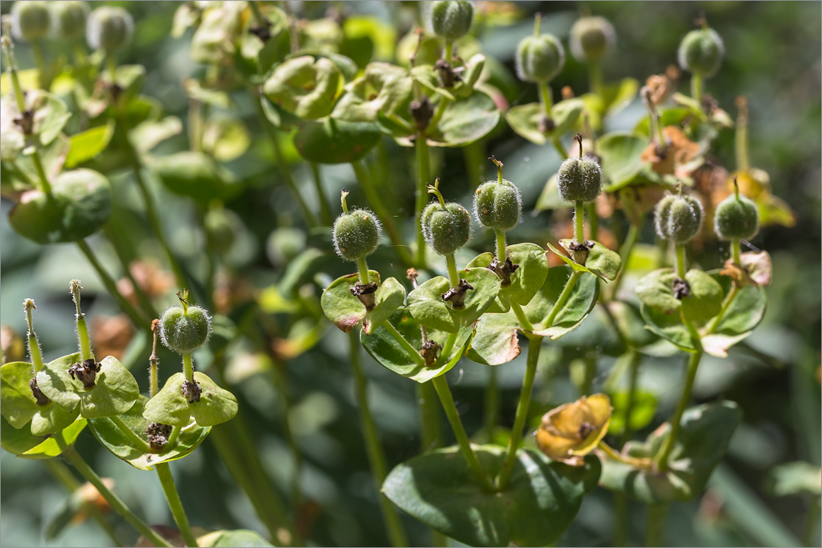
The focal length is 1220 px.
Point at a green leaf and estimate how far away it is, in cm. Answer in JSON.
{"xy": [683, 456], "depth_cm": 17.9}
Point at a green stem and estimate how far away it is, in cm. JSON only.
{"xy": [521, 412], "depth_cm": 15.9}
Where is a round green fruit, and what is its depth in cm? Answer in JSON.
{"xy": [446, 227], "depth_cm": 14.5}
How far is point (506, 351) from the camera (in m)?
0.15
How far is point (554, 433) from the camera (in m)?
0.17
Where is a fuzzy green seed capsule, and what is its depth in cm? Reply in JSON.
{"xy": [356, 234], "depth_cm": 14.7}
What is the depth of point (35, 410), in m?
0.15
